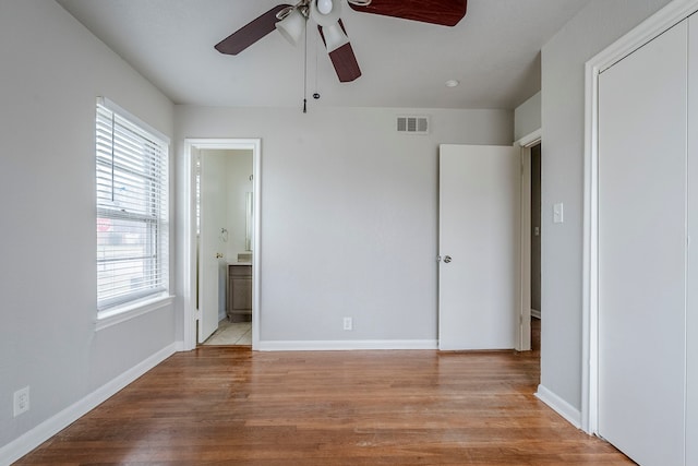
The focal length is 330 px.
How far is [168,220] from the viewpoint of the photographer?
3.16 meters

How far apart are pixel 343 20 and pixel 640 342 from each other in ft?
7.71

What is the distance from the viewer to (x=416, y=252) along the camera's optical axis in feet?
11.0

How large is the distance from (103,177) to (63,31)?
2.90 ft

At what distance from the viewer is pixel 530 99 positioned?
10.2ft

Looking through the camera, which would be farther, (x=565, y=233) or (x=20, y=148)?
(x=565, y=233)

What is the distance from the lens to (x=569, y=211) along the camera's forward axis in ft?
6.66

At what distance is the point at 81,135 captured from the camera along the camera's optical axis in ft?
6.81

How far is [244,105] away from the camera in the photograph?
3.29 metres

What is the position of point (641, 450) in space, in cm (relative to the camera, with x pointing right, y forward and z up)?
(143, 160, -106)

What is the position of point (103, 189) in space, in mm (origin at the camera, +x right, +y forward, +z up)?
(-1733, 2320, 307)

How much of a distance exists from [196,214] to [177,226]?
22 centimetres

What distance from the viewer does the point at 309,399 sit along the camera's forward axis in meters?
2.28

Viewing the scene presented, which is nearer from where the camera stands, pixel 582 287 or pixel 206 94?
pixel 582 287

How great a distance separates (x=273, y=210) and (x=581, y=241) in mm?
2549

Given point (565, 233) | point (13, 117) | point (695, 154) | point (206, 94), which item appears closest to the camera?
point (695, 154)

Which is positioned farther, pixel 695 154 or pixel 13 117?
pixel 13 117

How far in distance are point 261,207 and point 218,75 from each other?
3.96ft

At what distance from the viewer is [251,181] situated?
4648 millimetres

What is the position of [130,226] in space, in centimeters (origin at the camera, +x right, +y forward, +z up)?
(-176, 265, 5)

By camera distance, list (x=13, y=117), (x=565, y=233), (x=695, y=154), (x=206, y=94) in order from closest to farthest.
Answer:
(x=695, y=154)
(x=13, y=117)
(x=565, y=233)
(x=206, y=94)

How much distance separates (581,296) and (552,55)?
62.4 inches

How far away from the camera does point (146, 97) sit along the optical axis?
2.80 m
